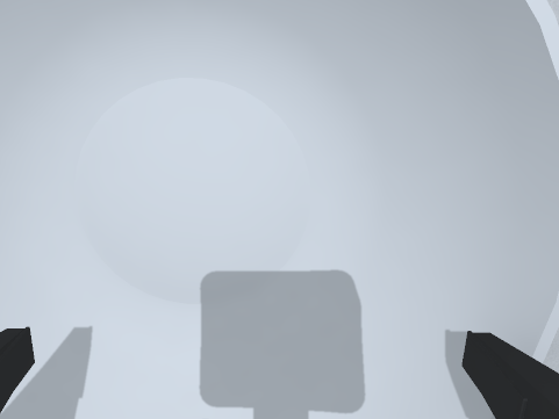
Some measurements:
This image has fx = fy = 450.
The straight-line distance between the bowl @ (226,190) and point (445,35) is 7.5 cm.
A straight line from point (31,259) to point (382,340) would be 11.1 cm long.
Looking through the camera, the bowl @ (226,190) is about 14.3 cm away.
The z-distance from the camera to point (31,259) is 14.0 cm.
